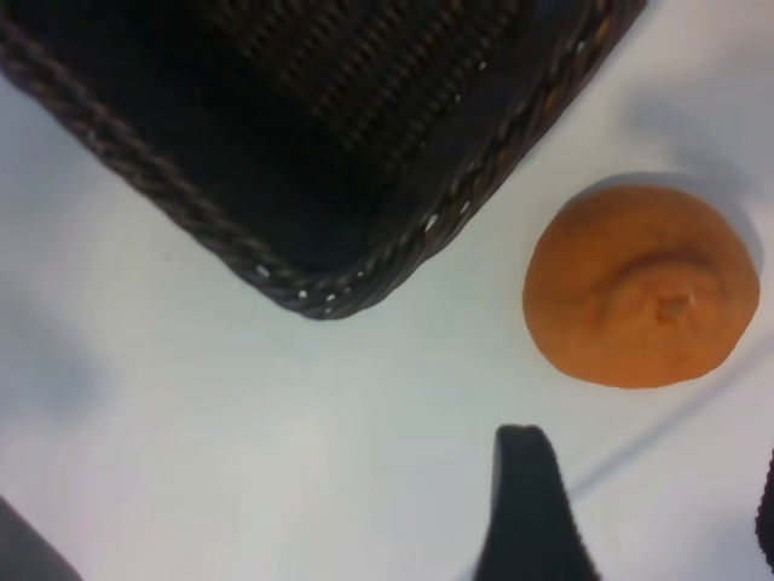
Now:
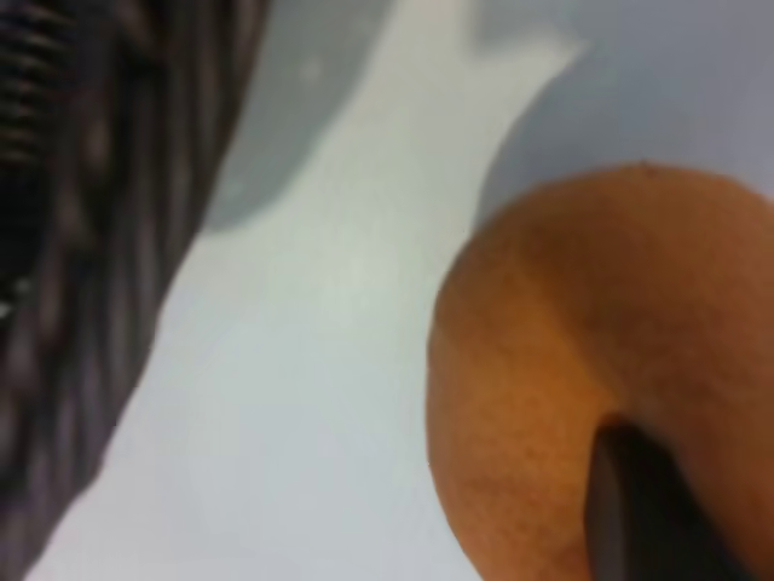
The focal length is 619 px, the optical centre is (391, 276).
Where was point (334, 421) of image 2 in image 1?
[478, 322]
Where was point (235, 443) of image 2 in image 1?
[424, 322]
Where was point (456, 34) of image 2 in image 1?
[587, 152]
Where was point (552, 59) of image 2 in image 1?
[622, 172]
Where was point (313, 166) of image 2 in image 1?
[514, 189]
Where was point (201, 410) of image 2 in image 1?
[415, 298]
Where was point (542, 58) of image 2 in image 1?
[618, 171]
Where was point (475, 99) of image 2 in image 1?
[588, 180]
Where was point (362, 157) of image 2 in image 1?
[535, 191]
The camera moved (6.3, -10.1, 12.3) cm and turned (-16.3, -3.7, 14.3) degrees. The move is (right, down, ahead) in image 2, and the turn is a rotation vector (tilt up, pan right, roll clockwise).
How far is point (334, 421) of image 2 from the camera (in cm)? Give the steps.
Match in image 1: (478, 322)
Lens distortion: small
With the camera's turn undone = (478, 322) rotated by (16.3, 3.7, -14.3) degrees = (508, 116)
Shift in y = 116 - 421 = -305 px
Pixels from centre = 116 - 276 = -160 px
Depth = (focal length · move down - pixels from centre · move ahead) / shift = (619 · (-10.1) - (-160) · 12.3) / (-305) = (-6251.9 - (-1968)) / (-305) = -4283.9 / (-305) = 14.0 cm
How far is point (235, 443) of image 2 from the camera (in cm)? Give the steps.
Match in image 1: (424, 322)
Lens distortion: small
With the camera's turn undone = (424, 322) rotated by (16.3, 3.7, -14.3) degrees = (454, 130)
Shift in y = 130 - 443 = -313 px
Pixels from centre = 130 - 276 = -146 px
Depth = (focal length · move down - pixels from centre · move ahead) / shift = (619 · (-10.1) - (-146) · 12.3) / (-313) = (-6251.9 - (-1795.8)) / (-313) = -4456.1 / (-313) = 14.2 cm
